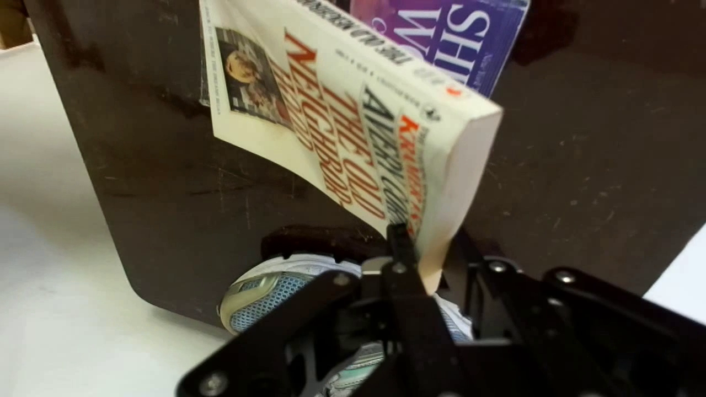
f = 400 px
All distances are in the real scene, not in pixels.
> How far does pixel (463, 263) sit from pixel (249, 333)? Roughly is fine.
I'd say 79 mm.
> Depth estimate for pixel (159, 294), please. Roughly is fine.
I'd say 476 mm.
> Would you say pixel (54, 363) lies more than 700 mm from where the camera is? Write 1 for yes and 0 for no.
0
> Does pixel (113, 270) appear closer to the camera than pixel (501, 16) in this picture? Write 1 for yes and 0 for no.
0
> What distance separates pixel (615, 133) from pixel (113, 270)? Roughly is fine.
The distance is about 638 mm.
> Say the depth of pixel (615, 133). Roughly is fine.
Maybe 231 mm.
